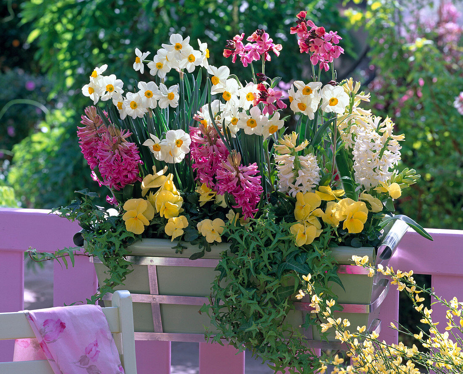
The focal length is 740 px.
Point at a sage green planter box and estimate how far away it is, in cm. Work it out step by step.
Position in the image: (195, 281)
Endpoints: (100, 281), (384, 292)
Size in pixels = √((384 - 100)² + (292 - 281)²) = 284 px
True size ≈ 59.8 cm
Distance = focal length × true size / size in pixels = 740 × 59.8 / 284 = 155.8 cm
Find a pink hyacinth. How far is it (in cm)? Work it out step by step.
Position in the image: (206, 153)
Endpoints: (200, 117), (211, 189)
Size in pixels = √((211 - 200)² + (189 - 117)²) = 73 px
True size ≈ 14.3 cm
Distance = focal length × true size / size in pixels = 740 × 14.3 / 73 = 145.0 cm
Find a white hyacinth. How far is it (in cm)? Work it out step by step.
Position in the image: (374, 151)
Endpoints: (371, 186), (378, 117)
Size in pixels = √((378 - 371)² + (186 - 117)²) = 69 px
True size ≈ 13.8 cm
Distance = focal length × true size / size in pixels = 740 × 13.8 / 69 = 148.0 cm
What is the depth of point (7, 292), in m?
1.893
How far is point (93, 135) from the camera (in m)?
1.540
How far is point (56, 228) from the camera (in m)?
1.874
